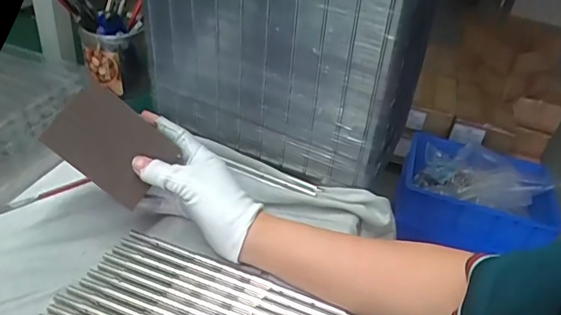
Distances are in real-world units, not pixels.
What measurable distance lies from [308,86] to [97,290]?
0.260 metres

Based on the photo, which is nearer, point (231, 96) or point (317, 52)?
point (317, 52)

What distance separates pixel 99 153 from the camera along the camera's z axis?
40.1 cm

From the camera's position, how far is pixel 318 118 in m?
0.472

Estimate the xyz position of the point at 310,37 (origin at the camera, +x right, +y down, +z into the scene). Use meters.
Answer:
(0.028, -0.110, 0.437)

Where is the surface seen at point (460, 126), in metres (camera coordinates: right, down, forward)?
(0.612, -0.104, 1.624)

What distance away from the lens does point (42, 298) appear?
14.93 inches

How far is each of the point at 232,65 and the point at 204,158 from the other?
4.57 inches

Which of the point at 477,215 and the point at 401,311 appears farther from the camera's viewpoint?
the point at 477,215

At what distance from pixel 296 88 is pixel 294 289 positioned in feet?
0.624

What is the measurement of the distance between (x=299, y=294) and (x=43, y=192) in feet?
0.887

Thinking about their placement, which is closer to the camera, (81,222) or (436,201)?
(81,222)

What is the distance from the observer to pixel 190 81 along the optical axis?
52.6cm

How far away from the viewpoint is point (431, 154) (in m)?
1.382

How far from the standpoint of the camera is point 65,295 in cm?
38.4

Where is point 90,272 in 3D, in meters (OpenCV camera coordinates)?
(-0.160, 0.097, 0.404)

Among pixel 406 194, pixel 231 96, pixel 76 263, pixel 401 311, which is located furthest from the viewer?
pixel 406 194

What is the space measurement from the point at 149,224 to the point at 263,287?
0.414ft

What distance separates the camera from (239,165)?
0.526 m

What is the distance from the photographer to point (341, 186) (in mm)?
504

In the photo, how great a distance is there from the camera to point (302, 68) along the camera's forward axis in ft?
1.492

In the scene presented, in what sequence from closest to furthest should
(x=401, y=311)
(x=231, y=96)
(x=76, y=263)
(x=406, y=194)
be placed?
(x=401, y=311), (x=76, y=263), (x=231, y=96), (x=406, y=194)

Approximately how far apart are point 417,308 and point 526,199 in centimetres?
109.2
